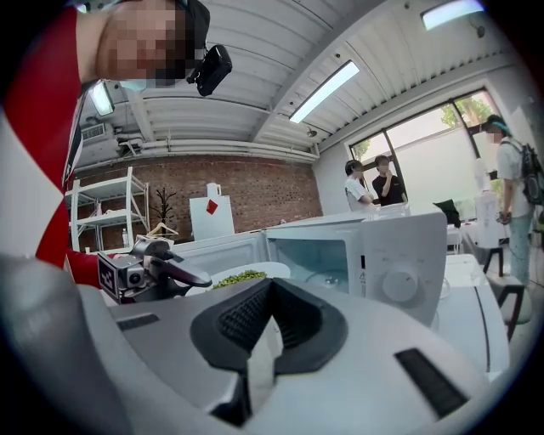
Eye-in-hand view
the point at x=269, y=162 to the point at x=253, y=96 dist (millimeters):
1585
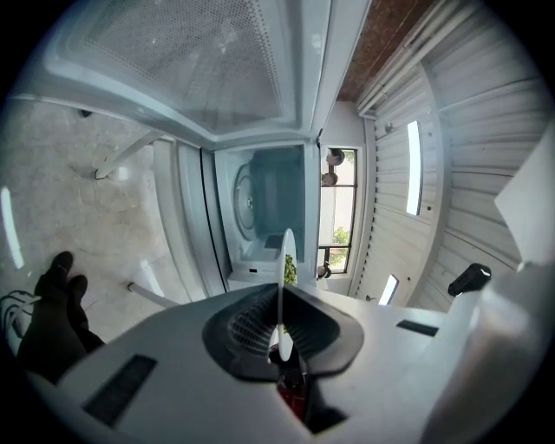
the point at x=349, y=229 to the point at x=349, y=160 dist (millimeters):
1681
